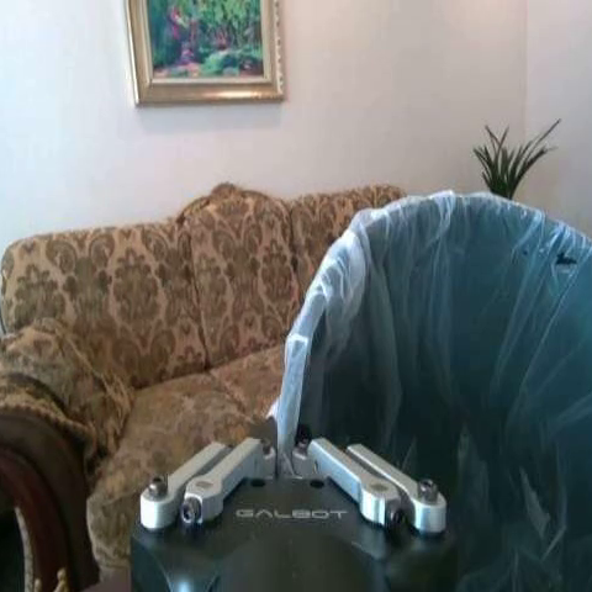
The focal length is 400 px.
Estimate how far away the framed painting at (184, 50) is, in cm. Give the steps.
Physical span ≈ 80.1 cm
Opposite edges: (131, 52), (280, 48)
Span in the image = √((280 - 131)² + (52 - 48)²) = 149 px
Distance = focal length · physical span / span in the image = 400 · 80.1 / 149 = 215.0 cm
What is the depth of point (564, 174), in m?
2.993
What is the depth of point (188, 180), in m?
2.081
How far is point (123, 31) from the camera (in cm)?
189.1
